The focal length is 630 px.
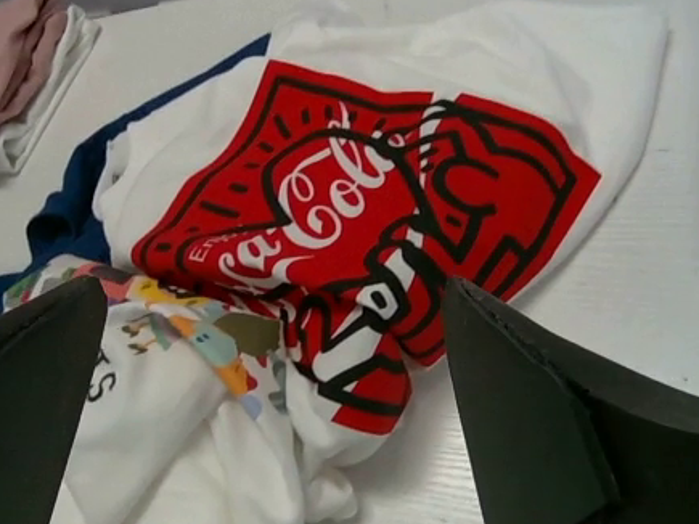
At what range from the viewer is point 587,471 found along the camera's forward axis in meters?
0.081

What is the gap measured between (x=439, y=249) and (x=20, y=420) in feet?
0.802

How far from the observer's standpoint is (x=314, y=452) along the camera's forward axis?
1.028 ft

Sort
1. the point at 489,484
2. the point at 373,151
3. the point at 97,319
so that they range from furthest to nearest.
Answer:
the point at 373,151 > the point at 97,319 > the point at 489,484

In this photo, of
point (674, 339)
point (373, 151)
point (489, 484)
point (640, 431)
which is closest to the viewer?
point (640, 431)

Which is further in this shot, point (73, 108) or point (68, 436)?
point (73, 108)

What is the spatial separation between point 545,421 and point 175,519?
0.965ft

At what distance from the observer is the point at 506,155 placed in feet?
1.183

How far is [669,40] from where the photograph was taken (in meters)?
0.420

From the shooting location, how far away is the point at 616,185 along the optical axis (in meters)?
0.380

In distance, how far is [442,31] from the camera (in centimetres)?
46.3

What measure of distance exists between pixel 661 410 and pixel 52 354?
10.0 cm

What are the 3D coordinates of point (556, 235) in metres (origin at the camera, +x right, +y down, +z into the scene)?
(0.116, -0.015, 0.362)

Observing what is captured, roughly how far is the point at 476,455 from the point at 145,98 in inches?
21.97

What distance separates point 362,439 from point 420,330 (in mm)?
60

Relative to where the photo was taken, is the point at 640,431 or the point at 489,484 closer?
the point at 640,431

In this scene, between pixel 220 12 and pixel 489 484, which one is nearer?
pixel 489 484

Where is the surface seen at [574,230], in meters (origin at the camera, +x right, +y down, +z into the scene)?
(0.129, -0.019, 0.373)

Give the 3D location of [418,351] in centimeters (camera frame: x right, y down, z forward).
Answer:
(3.4, 4.5, 32.6)

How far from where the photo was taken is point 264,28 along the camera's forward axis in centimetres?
58.4

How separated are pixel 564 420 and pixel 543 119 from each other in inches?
12.61

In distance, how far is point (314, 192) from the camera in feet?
1.275

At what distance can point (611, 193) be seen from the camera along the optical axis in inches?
14.91
